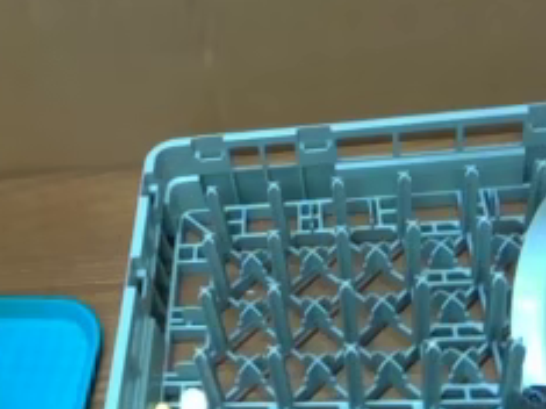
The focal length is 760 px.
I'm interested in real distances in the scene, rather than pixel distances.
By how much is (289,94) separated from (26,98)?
0.27 m

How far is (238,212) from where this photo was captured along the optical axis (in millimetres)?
715

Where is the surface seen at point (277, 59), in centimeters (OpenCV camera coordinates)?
(0.3, -13.9, 72.1)

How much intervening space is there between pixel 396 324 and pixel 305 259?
95 mm

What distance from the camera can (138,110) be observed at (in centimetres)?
76.9

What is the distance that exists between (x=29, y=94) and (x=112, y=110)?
0.09m

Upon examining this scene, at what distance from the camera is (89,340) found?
0.67m

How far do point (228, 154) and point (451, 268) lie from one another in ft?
0.69

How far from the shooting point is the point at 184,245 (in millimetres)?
688

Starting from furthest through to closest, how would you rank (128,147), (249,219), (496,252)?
(128,147) > (249,219) > (496,252)

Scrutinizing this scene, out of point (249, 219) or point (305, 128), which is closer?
point (305, 128)

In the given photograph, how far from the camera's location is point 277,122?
779 millimetres

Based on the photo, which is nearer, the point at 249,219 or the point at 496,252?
the point at 496,252

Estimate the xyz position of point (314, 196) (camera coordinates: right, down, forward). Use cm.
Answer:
(3.6, -0.9, 71.7)

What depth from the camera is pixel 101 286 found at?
0.71 metres

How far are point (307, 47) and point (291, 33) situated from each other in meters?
0.02

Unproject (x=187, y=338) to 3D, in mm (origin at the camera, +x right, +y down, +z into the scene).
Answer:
(-74, 112, 643)

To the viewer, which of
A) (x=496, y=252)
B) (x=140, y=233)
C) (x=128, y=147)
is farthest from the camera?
(x=128, y=147)

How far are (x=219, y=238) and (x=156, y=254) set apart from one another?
0.08m

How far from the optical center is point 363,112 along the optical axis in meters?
0.77

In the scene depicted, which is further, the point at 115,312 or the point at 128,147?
the point at 128,147

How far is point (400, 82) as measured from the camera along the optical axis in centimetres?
73.9

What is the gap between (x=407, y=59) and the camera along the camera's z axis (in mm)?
721
